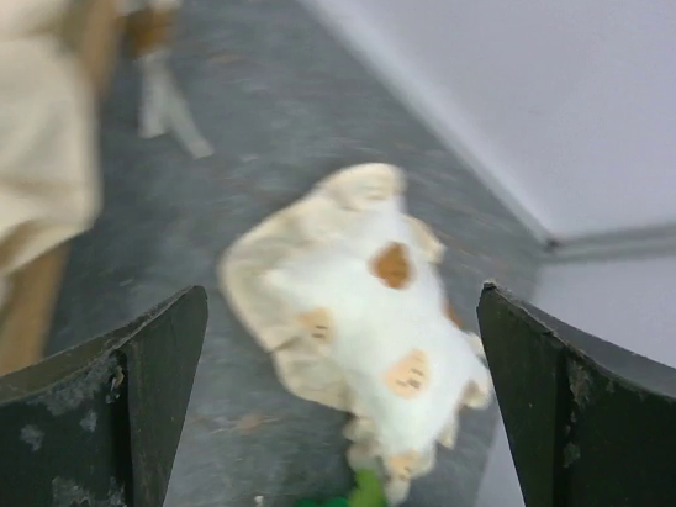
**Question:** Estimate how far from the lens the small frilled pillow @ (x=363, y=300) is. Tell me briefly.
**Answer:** Maybe 36.0cm.

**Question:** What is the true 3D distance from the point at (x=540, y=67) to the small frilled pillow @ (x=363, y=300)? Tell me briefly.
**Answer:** About 27.2cm.

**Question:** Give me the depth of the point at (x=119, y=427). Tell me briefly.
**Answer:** The camera is 9.4cm from the point at (x=119, y=427).

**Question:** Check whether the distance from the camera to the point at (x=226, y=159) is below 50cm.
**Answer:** Yes.

